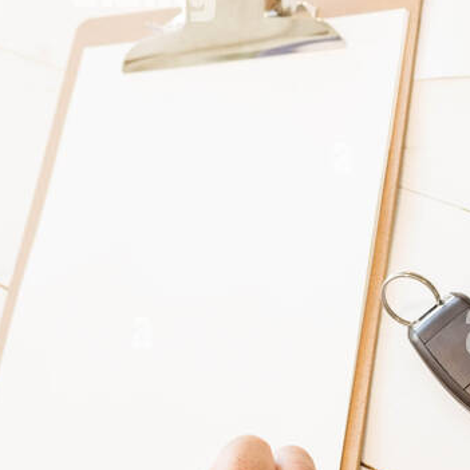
Query: What's the camera's distance to the clipboard? No need to be exact.
Result: Around 39 inches
Query: For this image, determine the depth of the spot at (189, 194). No need to be exact.
Result: Around 37 inches
Query: Estimate the camera's range to the metal clipboard clip. No need to be exact.
Result: Around 39 inches
Query: is the spot at (235, 197) closer than 15 inches to the camera
(Y/N)
Result: N
Query: What depth does the camera see the spot at (451, 280) at? No need to be exact.
Result: Around 34 inches
Query: The spot at (32, 403) and the metal clipboard clip at (228, 19): distance? No need to be exact.
Result: Around 9 inches
